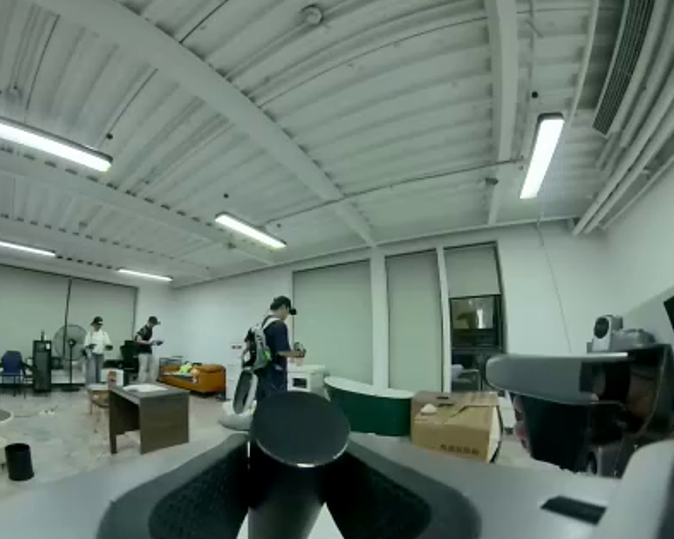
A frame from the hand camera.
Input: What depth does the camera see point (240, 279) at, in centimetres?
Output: about 537.1 centimetres
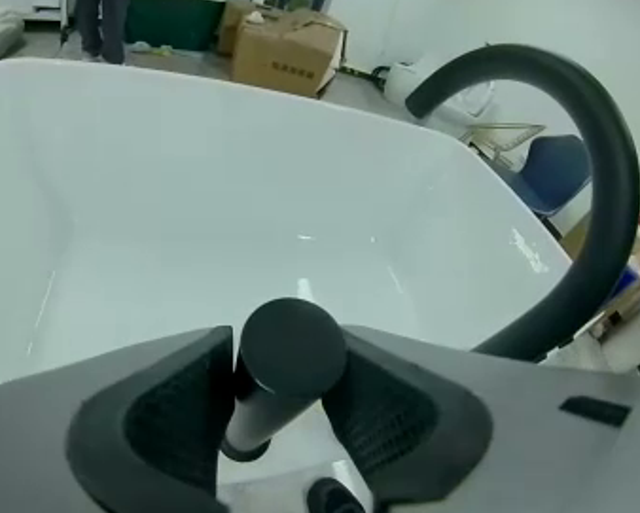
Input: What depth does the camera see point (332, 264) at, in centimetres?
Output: about 103.4 centimetres
